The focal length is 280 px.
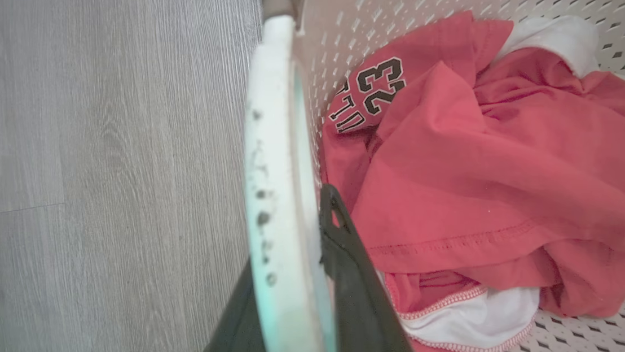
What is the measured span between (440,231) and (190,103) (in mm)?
346

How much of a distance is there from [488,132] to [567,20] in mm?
116

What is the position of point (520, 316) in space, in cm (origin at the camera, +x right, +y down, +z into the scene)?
(12.6, 8.5, 16.5)

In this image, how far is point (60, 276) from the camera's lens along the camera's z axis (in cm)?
35.9

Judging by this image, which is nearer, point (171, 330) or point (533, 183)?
point (533, 183)

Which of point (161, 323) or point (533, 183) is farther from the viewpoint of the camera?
point (161, 323)

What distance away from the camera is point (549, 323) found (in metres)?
0.172

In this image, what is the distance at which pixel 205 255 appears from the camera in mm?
368

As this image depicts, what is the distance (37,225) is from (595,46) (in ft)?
2.004

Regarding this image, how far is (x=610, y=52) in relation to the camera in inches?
7.13

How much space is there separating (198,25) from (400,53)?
32.7 cm

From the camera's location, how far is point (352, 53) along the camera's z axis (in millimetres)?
158

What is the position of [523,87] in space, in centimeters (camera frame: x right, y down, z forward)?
(14.1, -5.9, 17.4)

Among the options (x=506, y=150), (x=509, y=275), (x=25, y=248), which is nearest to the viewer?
(x=506, y=150)

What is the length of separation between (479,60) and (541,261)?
129 millimetres

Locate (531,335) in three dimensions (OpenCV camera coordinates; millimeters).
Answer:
(136, 100, 169)

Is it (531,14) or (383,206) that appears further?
(531,14)

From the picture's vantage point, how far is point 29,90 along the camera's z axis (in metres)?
0.357

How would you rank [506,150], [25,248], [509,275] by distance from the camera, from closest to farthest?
[506,150] → [509,275] → [25,248]

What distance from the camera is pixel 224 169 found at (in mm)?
368

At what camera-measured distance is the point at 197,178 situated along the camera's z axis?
1.201 ft

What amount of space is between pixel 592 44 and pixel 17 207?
2.057 ft

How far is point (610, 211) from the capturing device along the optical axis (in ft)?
0.433
